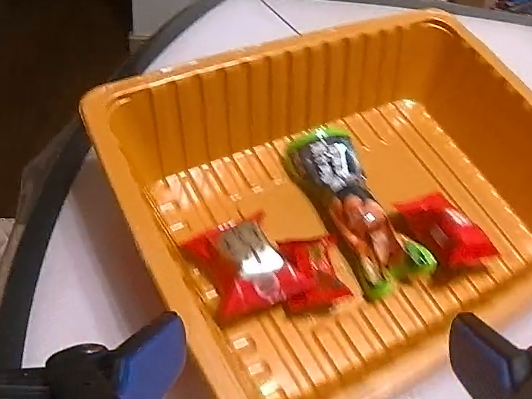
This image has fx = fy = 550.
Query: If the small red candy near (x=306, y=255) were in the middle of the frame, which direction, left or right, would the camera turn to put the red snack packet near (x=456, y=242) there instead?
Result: right
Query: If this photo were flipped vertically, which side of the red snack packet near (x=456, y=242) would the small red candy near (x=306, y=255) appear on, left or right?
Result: left
